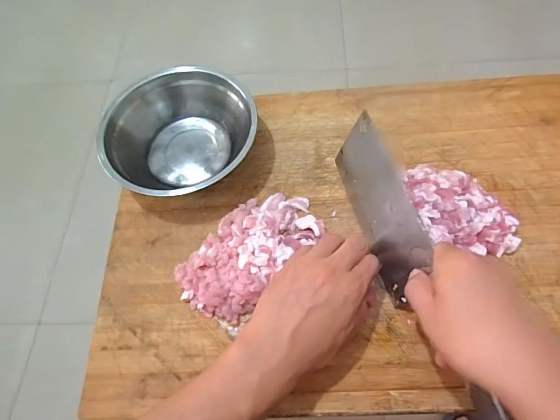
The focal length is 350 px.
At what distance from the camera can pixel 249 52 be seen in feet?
4.606

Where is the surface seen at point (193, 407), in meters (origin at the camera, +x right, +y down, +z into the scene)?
(-0.063, 0.145, 0.253)

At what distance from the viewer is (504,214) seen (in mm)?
369

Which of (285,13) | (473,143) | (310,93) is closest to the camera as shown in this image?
(473,143)

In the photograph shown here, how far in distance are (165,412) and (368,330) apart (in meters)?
0.197

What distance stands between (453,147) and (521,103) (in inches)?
4.68

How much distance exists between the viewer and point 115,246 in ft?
1.313

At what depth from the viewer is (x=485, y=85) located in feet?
1.538

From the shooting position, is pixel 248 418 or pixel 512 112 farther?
pixel 512 112

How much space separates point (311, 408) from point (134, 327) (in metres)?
0.195

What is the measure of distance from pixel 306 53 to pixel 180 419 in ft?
4.720

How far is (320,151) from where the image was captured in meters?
0.447

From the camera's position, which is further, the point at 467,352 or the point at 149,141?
the point at 149,141

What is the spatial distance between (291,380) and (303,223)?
6.69 inches

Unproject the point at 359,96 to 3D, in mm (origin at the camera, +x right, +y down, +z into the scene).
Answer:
(111, -158, 480)

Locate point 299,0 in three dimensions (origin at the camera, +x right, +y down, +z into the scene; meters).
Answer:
(0.076, -0.821, 1.360)

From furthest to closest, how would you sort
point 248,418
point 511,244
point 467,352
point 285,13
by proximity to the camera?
point 285,13
point 511,244
point 248,418
point 467,352

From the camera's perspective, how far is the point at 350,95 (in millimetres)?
483

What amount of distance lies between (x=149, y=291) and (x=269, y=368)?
17.6 cm

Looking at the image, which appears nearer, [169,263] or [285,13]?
[169,263]

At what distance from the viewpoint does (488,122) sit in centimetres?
44.3

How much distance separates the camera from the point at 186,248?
0.397 m

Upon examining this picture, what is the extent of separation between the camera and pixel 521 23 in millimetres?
1110
